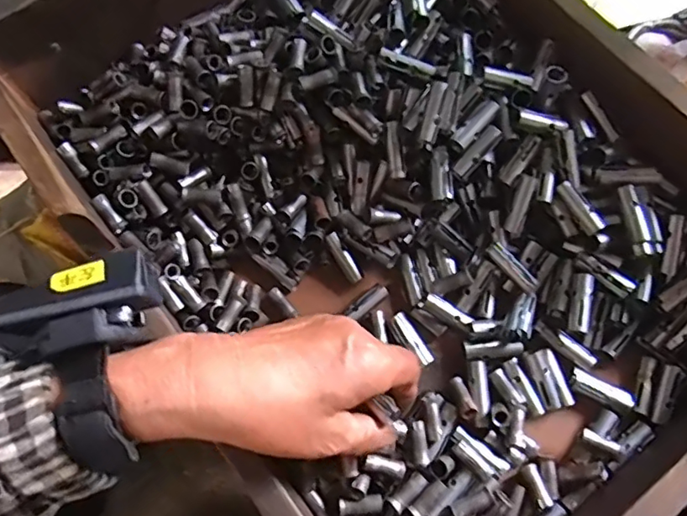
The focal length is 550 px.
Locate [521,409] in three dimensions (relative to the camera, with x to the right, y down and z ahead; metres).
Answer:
(0.108, 0.092, 0.330)

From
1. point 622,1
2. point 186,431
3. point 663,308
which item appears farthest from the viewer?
point 622,1

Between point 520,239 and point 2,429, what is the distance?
0.309m

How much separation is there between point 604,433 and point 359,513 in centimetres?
15.5

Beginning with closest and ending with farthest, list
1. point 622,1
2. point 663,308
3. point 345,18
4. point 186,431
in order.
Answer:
point 186,431 → point 663,308 → point 345,18 → point 622,1

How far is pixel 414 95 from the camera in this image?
0.353 m

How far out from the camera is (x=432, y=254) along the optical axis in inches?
14.61

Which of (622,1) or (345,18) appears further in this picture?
(622,1)

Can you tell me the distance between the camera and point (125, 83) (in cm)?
37.2

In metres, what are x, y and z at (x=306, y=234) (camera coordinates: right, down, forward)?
(-0.025, -0.016, 0.361)

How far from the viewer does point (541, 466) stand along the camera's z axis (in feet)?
1.072

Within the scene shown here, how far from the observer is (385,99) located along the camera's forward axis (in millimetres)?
355

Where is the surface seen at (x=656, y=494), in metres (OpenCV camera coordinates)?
(0.161, 0.122, 0.281)

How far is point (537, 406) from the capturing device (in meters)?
0.333

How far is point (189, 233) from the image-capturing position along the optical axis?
0.369 m

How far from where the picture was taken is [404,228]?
355mm

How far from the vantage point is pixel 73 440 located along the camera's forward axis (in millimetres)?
237

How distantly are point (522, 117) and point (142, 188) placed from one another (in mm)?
243

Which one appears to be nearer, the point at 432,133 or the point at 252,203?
the point at 432,133

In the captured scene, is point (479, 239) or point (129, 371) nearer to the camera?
point (129, 371)

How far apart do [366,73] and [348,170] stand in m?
0.064

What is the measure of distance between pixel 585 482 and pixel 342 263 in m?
0.198

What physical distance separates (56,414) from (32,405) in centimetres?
1.2
